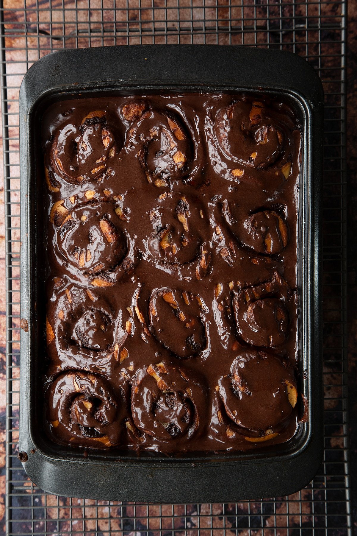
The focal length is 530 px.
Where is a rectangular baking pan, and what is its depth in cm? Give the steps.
Pixel: (147, 466)
Edges: (170, 45), (173, 501)
Apparent span = sqrt((173 - 170)^2 + (501 - 45)^2) = 456 px
Physical span ≈ 37.0 cm
Depth = focal length * physical span / apparent span = 530 * 37.0 / 456 = 43.0 cm
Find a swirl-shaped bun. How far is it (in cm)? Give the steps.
Pixel: (83, 328)
Edges: (62, 280), (101, 369)
Apparent span = sqrt((101 - 62)^2 + (369 - 280)^2) = 97 px
Physical span ≈ 8.2 cm
Depth = focal length * physical span / apparent span = 530 * 8.2 / 97 = 44.8 cm
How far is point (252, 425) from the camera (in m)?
0.44
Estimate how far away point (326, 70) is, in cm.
51.9
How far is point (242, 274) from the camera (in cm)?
44.5
